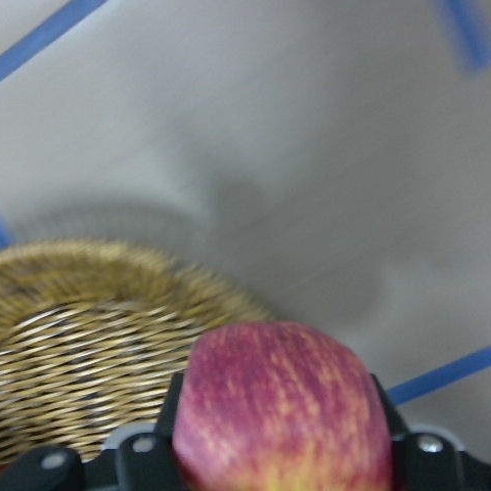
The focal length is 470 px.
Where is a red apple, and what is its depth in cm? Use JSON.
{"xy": [279, 413], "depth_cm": 10.3}
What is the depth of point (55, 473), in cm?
10.4
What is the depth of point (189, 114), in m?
0.222
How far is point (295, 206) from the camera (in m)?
0.222
